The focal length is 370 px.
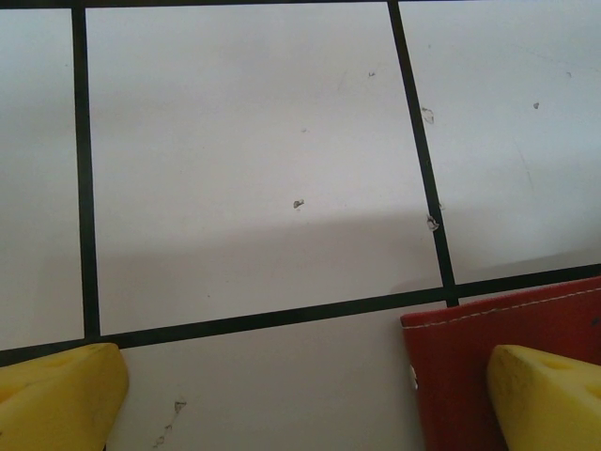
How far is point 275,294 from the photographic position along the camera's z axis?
103 mm

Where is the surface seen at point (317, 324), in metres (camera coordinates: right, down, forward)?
(0.005, 0.027, 0.103)

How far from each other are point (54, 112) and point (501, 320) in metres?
0.14

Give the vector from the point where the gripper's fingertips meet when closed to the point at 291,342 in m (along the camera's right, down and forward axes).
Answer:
(-0.003, -0.003, 0.007)

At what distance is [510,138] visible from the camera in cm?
12.1

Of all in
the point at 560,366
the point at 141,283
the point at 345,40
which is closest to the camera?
the point at 560,366

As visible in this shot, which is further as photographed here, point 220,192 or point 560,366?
point 220,192

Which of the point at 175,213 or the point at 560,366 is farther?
the point at 175,213

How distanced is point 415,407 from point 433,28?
120mm

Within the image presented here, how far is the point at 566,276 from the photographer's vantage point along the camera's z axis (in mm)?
115

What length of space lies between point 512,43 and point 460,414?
122mm

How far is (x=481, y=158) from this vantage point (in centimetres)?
11.9

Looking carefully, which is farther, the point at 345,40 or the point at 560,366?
the point at 345,40

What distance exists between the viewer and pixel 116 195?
0.10m

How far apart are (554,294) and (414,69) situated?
81mm

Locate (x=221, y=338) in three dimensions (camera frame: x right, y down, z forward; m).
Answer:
(-0.021, 0.030, 0.099)

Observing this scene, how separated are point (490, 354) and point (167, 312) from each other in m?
0.09

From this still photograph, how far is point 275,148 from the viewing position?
11.0cm

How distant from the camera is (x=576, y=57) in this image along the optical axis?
0.429ft

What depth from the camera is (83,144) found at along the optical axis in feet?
0.34

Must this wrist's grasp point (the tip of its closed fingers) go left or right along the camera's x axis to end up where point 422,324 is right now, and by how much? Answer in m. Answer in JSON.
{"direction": "right", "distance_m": 0.031}

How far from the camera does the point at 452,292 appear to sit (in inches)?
4.31

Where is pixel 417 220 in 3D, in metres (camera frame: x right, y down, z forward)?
(0.036, -0.002, 0.112)

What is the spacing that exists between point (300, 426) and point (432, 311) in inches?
1.85

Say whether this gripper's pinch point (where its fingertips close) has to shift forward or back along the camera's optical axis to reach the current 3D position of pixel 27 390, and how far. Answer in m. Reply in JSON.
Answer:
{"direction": "back", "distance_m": 0.026}

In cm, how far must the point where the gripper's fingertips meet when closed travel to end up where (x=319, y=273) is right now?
2.5

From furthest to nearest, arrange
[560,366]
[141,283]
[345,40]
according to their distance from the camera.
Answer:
[345,40] → [141,283] → [560,366]
